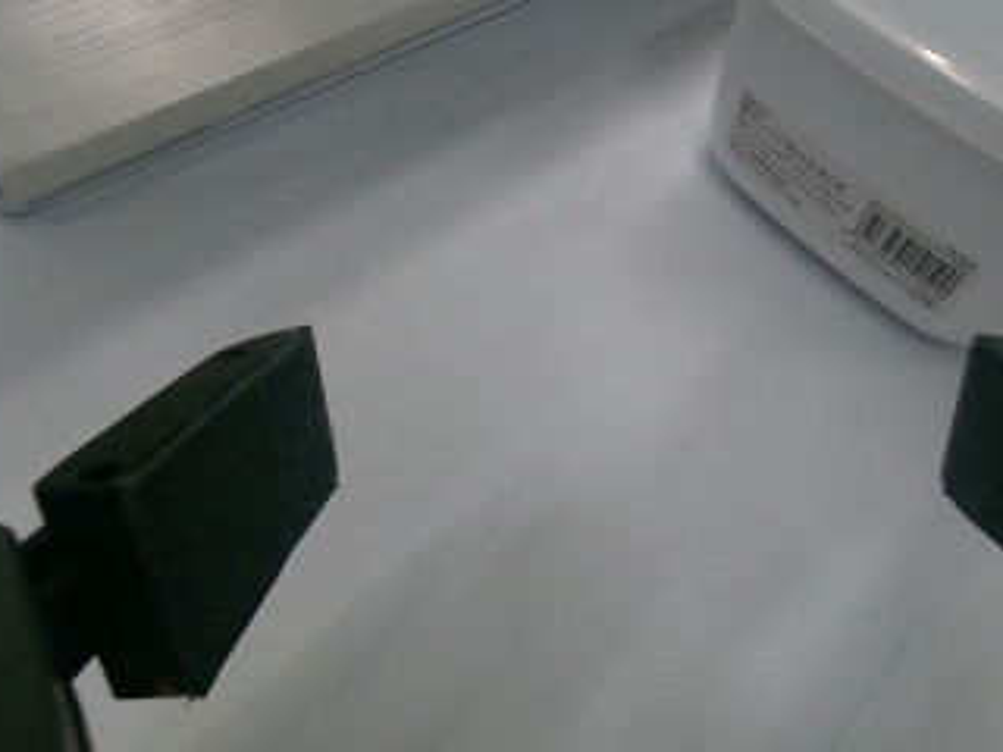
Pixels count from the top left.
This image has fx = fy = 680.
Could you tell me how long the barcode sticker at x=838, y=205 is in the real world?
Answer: 69mm
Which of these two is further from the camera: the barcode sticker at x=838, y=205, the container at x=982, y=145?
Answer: The barcode sticker
